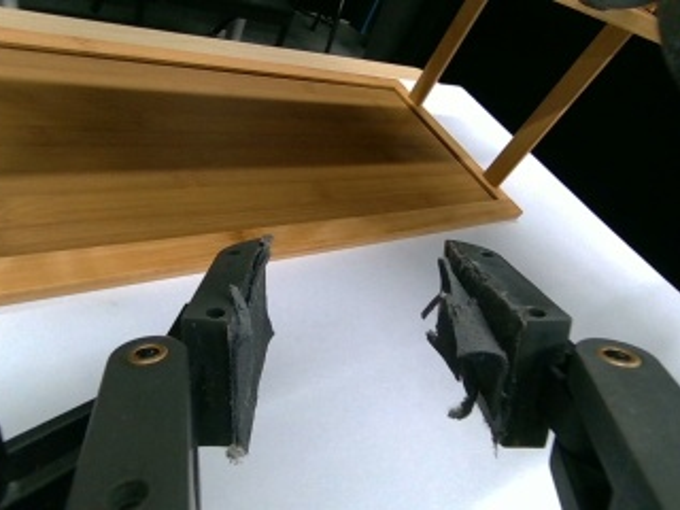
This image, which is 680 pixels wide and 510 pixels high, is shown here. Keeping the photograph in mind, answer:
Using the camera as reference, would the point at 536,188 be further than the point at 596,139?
No

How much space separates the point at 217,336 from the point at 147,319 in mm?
170

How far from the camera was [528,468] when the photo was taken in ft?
0.891

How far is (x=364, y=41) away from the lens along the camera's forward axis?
2.619 metres

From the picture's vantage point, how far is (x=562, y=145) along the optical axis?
1274 mm

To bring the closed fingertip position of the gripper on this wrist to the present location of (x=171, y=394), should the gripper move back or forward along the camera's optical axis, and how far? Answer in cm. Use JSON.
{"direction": "back", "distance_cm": 5.3}

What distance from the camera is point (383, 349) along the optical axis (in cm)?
28.2

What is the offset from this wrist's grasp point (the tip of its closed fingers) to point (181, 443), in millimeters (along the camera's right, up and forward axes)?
(-22, -15, -60)

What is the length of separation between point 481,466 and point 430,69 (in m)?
0.414

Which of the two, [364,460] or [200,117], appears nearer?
[364,460]

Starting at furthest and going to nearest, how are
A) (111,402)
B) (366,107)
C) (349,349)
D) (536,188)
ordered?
1. (536,188)
2. (366,107)
3. (349,349)
4. (111,402)

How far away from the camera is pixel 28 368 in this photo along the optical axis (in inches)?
7.36

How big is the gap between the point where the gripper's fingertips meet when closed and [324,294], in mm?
177

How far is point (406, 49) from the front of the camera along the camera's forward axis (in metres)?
1.731

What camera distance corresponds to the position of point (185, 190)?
29.1cm

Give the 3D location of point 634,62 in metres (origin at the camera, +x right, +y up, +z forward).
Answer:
(0.705, 0.462, 1.137)

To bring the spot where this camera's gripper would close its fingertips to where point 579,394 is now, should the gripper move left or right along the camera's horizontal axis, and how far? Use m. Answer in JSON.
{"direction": "right", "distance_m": 0.031}

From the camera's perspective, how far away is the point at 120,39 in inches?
14.96

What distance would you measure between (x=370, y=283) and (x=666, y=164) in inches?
44.33

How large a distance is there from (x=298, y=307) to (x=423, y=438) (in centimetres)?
10.1

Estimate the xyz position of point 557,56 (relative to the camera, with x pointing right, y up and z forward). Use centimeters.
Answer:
(59.5, 54.5, 128.9)

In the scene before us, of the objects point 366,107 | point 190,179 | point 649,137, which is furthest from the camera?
point 649,137

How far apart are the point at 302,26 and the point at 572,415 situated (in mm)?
2718

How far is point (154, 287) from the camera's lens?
0.239 metres

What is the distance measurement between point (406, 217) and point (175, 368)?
0.319 m

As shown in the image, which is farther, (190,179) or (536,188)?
(536,188)

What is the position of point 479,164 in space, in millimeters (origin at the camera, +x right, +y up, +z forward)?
(155, 101, 526)
